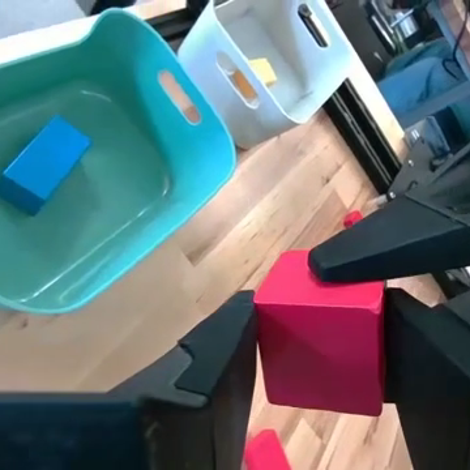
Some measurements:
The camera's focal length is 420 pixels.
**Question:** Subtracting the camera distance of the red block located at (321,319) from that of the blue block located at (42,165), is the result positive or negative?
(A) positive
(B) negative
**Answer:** (A) positive

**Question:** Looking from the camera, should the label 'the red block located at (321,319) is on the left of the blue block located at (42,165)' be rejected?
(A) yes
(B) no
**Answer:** (A) yes

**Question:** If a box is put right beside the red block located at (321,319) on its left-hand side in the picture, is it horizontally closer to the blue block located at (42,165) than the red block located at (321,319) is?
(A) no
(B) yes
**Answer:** (B) yes

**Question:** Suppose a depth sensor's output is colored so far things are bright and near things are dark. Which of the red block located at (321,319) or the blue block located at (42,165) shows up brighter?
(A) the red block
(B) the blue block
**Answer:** (B) the blue block

